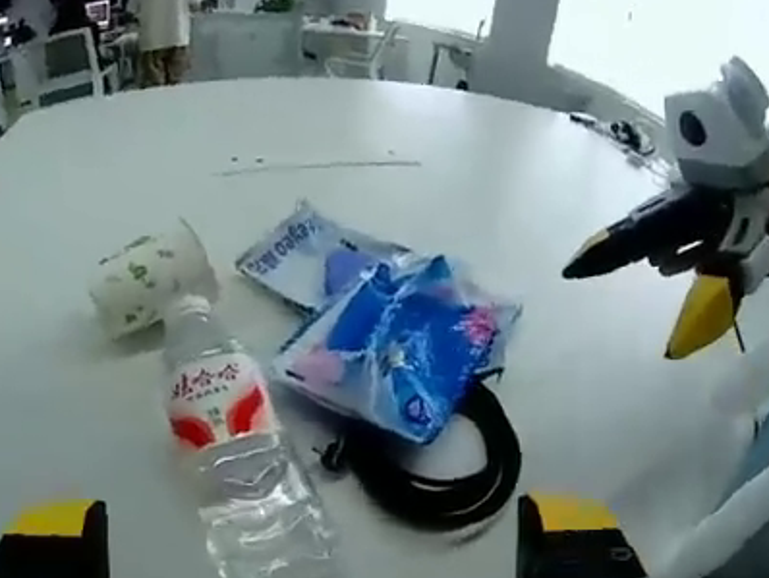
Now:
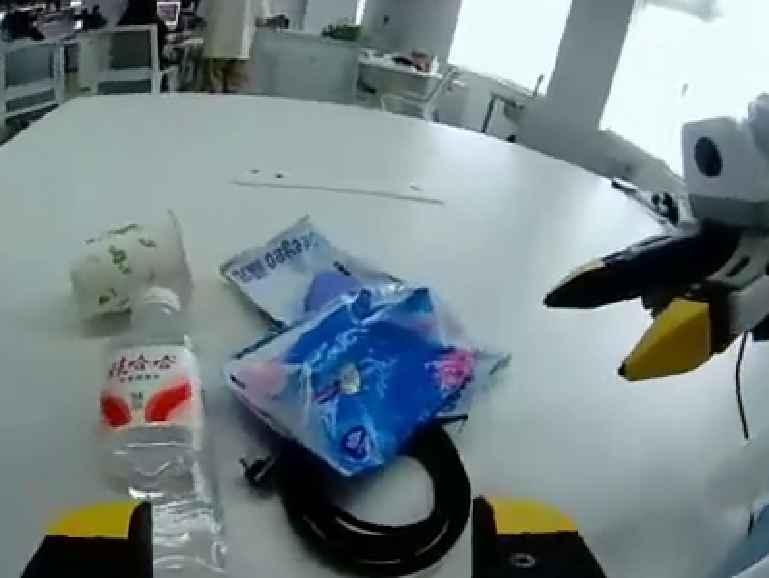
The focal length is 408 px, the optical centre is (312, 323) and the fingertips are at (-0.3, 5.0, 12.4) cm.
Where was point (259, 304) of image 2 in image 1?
[283, 293]
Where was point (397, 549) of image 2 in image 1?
[465, 499]
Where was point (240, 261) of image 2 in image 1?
[254, 254]
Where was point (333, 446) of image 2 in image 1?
[400, 418]
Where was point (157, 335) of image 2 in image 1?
[206, 345]
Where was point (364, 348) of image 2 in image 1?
[401, 322]
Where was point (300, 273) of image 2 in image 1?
[311, 256]
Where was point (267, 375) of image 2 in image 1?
[325, 365]
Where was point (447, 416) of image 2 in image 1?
[484, 371]
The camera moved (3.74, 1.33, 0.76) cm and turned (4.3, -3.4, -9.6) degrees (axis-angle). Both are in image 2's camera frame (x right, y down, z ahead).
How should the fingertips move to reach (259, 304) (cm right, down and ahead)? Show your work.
Match in image 1: (283, 293)
Lens distortion: small
With the camera's turn undone = (283, 293) rotated by (-4.3, 3.4, 9.6) degrees = (310, 321)
Shift in x = 310 - 259 = 51 px
Pixels from centre = 310 - 312 = -2 px
Depth = (focal length × move right - pixels from centre × move ahead) / shift = (408 × 3.74 - (-2) × 0.76) / 51 = (1525.92 - (-1.52)) / 51 = 1527.44 / 51 = 29.9 cm
Right of the camera = (x - centre x) × depth / focal length = (259 - 312) × 29.9 / 408 = -3.9 cm
Down from the camera = (y - centre y) × depth / focal length = (304 - 323) × 29.9 / 408 = -1.4 cm
Offset = (right, down, depth) - fingertips = (-3.9, -1.4, 29.9) - (-0.3, 5.0, 12.4) = (-3.6, -6.4, 17.5) cm
Between the fingers? no
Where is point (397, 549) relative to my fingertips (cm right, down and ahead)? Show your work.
Match in image 1: (465, 499)
Lens distortion: too large to triangulate
Depth ≈ 17.9 cm
Right of the camera ≈ 4.2 cm
Down from the camera ≈ 11.3 cm
Offset = (right, down, depth) - fingertips = (4.2, 11.3, 17.9) - (-0.3, 5.0, 12.4) = (4.5, 6.3, 5.5) cm
Between the fingers? no
